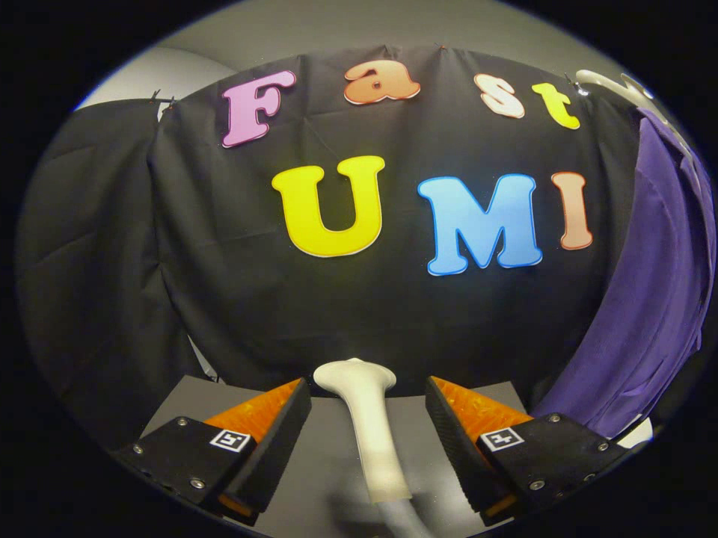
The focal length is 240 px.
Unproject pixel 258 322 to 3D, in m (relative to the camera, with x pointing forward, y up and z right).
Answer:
(0.711, -0.190, -0.319)

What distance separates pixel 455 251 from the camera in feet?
2.128

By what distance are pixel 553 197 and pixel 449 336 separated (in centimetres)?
61.7

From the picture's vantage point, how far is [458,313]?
69.2cm

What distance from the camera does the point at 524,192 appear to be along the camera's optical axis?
56.0cm

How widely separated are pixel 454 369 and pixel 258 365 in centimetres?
68.3

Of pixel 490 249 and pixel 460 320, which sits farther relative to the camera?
pixel 460 320

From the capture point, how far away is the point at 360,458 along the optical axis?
18.2cm

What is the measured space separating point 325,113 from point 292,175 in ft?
0.788

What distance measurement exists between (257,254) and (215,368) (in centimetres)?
51.0

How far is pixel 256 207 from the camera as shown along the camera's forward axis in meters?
0.636

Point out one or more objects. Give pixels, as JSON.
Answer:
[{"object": "purple garment", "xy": [652, 299]}, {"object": "white hanger", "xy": [618, 86]}, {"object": "grey hose", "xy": [405, 519]}, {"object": "grey table", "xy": [323, 463]}, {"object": "white garment steamer", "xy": [366, 427]}]

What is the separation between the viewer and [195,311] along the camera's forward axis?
26.72 inches

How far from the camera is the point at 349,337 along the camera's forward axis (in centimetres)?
72.8

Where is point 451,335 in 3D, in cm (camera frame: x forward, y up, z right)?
(71.2, -24.2, 29.3)

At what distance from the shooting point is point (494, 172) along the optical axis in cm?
57.1

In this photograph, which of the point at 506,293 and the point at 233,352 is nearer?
the point at 506,293
